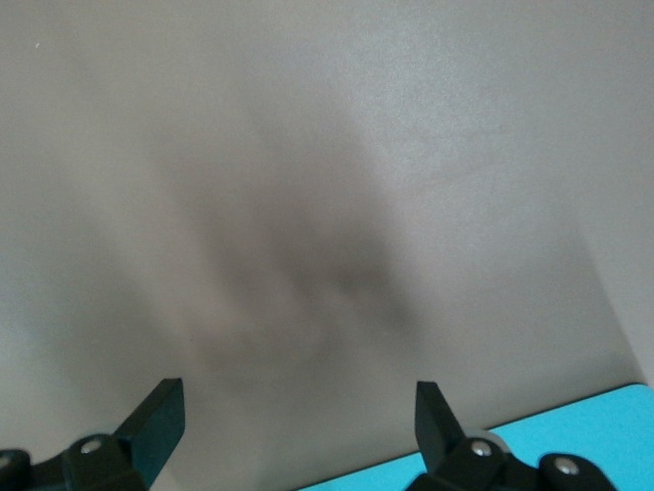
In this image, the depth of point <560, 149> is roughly 22.9 centimeters.
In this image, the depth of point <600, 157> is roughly 22.8 centimeters.
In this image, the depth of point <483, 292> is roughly 25.1 centimeters.
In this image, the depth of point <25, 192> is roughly 25.7 centimeters.
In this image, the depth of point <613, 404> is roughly 25.8 centimeters.
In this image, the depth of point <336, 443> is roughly 28.3 centimeters.
